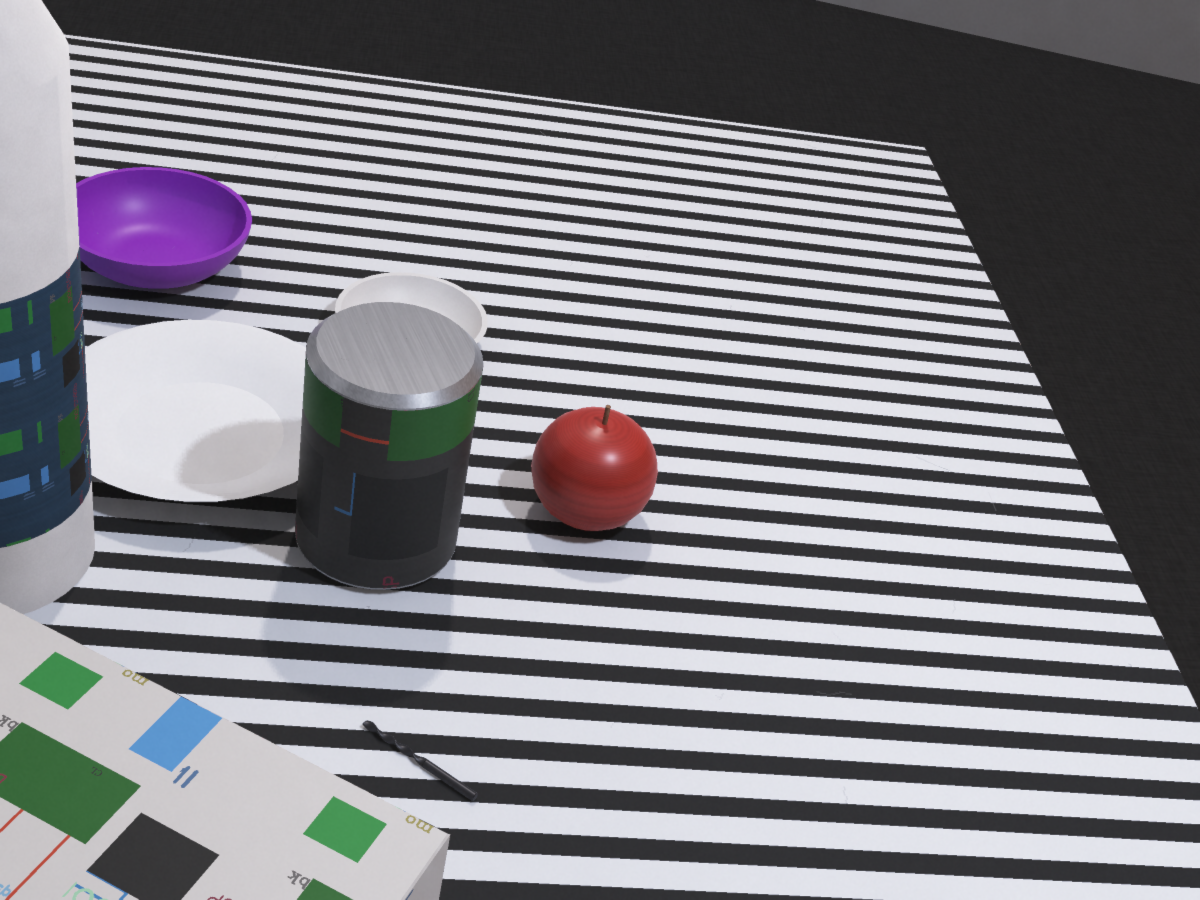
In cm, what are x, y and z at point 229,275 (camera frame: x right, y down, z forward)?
(-20.8, -9.8, 83.5)

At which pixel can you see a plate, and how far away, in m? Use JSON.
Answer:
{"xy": [195, 410], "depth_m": 0.733}

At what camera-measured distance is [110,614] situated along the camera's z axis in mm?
626

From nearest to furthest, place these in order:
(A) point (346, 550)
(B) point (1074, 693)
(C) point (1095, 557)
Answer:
(A) point (346, 550) → (B) point (1074, 693) → (C) point (1095, 557)

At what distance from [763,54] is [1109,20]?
898mm

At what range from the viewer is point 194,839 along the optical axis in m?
0.48

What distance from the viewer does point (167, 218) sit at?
85.3cm

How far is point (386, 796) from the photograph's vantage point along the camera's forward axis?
1.898 feet

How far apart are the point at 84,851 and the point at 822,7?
3.38 meters

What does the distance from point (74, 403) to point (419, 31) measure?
262.4 cm

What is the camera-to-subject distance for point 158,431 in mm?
716

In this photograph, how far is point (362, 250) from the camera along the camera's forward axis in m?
0.88

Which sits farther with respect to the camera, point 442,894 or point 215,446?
point 215,446

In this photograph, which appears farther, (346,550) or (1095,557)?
(1095,557)

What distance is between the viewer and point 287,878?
0.48m

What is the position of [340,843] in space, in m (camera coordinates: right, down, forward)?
(-0.086, 0.130, 0.493)

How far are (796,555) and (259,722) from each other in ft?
0.91

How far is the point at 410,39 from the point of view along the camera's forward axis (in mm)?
3026
